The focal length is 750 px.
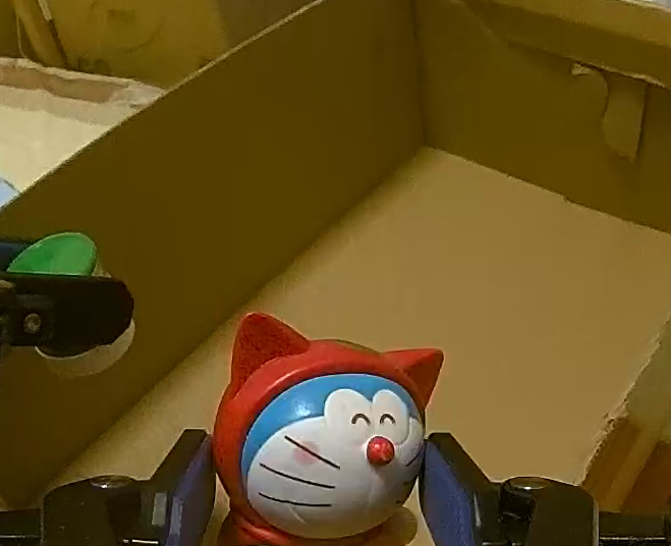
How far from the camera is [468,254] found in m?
0.397

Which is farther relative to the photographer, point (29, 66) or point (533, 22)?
point (29, 66)

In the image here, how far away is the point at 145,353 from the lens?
34.0 cm

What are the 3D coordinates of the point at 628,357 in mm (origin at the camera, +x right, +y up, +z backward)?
(136, -39, -334)

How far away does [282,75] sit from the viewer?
350mm

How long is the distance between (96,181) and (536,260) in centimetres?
22.3

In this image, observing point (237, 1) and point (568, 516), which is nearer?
point (568, 516)

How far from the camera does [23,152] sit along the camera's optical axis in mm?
1085

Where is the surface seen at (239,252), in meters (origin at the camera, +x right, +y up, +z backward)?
(-0.047, 0.010, -0.371)

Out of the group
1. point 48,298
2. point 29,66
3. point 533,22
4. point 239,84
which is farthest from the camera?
point 29,66

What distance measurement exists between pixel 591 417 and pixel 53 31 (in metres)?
1.252

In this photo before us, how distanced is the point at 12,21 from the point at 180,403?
4.312 feet

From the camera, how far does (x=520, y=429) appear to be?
316 millimetres

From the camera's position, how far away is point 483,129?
43.0cm

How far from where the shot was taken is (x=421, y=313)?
0.370 m

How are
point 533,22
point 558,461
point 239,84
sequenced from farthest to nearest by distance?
point 533,22 → point 239,84 → point 558,461

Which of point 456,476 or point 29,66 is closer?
point 456,476

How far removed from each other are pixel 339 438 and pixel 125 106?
1105mm

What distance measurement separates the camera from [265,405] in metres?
0.127

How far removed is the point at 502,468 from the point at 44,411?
19.2 centimetres

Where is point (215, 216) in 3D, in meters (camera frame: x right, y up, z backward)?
(-0.055, 0.026, -0.348)

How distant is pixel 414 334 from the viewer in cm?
36.2
